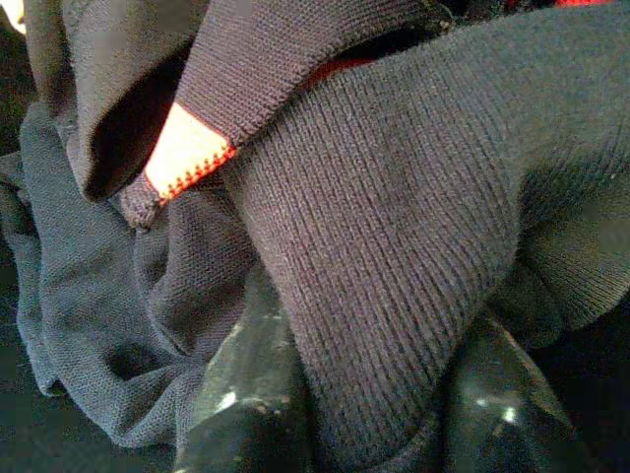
Taking depth into account, what's the distance between point (222, 54) and point (516, 215)? In centimetres, please. Leave out the unit. 5.1
What's the straight distance from point (590, 102) over to point (613, 164)? In centimetres, please. Leave out the unit. 1.1
I want to know how far point (348, 108) is from the camera. In centimetres, please. Leave out the unit. 6.0
